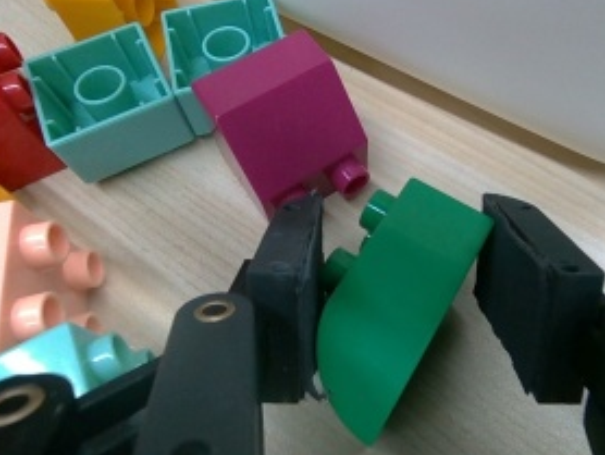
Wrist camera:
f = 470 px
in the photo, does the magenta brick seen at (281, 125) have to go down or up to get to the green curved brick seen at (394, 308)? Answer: down
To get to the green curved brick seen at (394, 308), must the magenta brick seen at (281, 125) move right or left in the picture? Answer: right
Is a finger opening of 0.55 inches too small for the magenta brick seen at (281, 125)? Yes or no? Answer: Yes.
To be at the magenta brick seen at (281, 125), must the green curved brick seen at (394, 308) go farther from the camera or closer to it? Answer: farther
